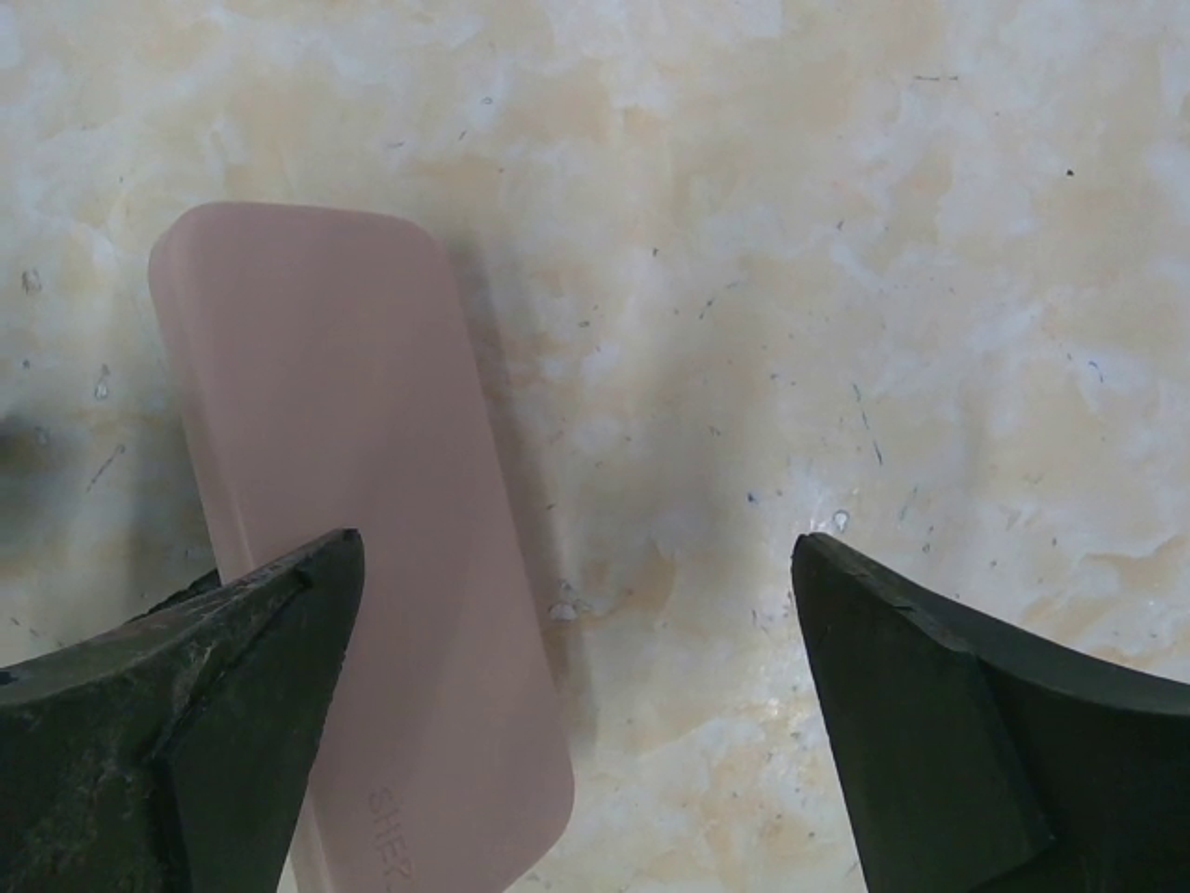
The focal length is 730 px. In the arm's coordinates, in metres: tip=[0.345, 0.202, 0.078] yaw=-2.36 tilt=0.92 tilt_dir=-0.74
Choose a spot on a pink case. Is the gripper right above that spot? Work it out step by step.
Pink case: pixel (317, 326)
Where the gripper would land: (594, 532)
Gap right in the image ~ -0.058 m
Gap up in the image ~ 0.048 m
Image right, in the arm's axes = (cos(yaw), sin(yaw)) = (cos(-2.36), sin(-2.36)) = (-0.710, -0.704)
Image up, in the arm's axes = (-sin(yaw), cos(yaw)) = (0.704, -0.710)
Move = gap right * image right + gap up * image up = -0.058 * (-0.710, -0.704) + 0.048 * (0.704, -0.710) = (0.075, 0.007) m
New position = tip + move = (0.345, 0.202) + (0.075, 0.007) = (0.420, 0.209) m
Distance to move = sqrt(0.075**2 + 0.007**2) = 0.075 m
Lined up (within 0.02 m)? 0.075 >= 0.02, so no
